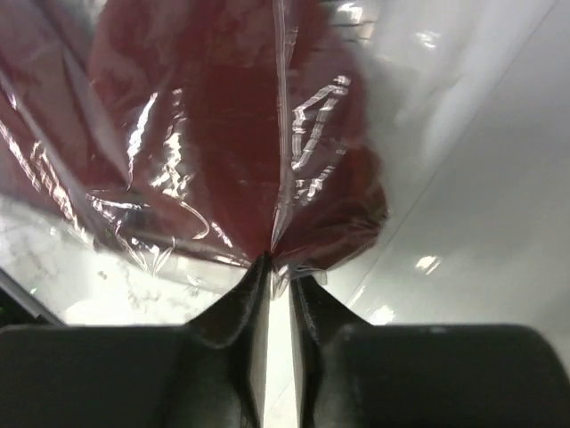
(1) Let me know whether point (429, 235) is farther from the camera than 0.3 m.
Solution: No
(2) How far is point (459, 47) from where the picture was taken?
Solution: 10.1 cm from the camera.
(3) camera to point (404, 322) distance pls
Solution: It's about 15.4 cm away.
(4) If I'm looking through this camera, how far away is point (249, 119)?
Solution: Looks like 14.2 cm.
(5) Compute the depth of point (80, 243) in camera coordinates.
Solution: Roughly 27.5 cm from the viewpoint.
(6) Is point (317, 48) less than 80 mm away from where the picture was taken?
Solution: No
